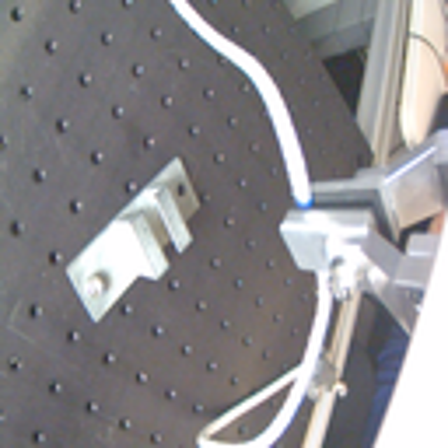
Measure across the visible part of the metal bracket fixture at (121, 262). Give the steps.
Actual span ~ 8.7 cm
Edges: (81, 303), (190, 194)
Span in pixels = sqrt((190 - 81)**2 + (303 - 194)**2) = 154 px
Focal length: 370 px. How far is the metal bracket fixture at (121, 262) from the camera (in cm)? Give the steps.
Distance = focal length * actual span / span in pixels = 370 * 8.7 / 154 = 20.9 cm
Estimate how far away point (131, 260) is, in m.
0.213
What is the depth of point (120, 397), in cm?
21.3
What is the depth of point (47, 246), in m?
0.187
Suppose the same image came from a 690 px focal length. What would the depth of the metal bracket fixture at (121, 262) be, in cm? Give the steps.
Distance = focal length * actual span / span in pixels = 690 * 8.7 / 154 = 39.0 cm
